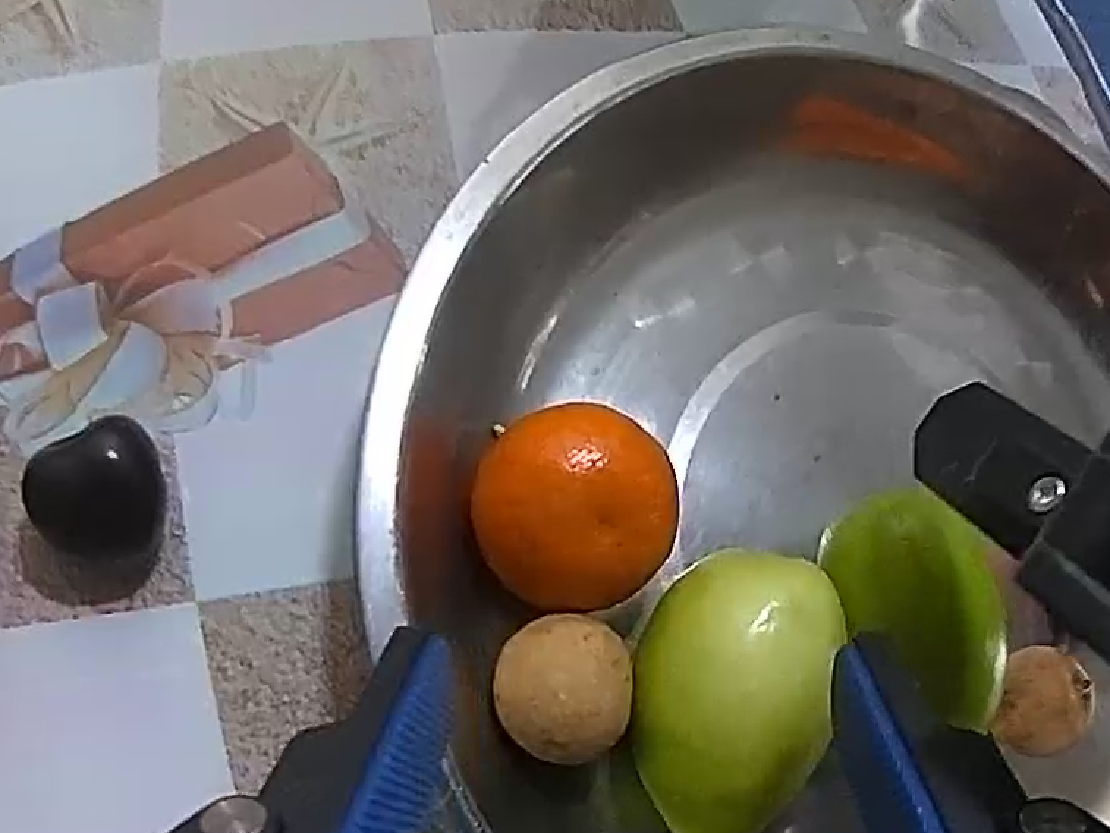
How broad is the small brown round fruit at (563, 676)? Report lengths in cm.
2.2 cm.
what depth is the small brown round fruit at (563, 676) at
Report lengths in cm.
14.0 cm.
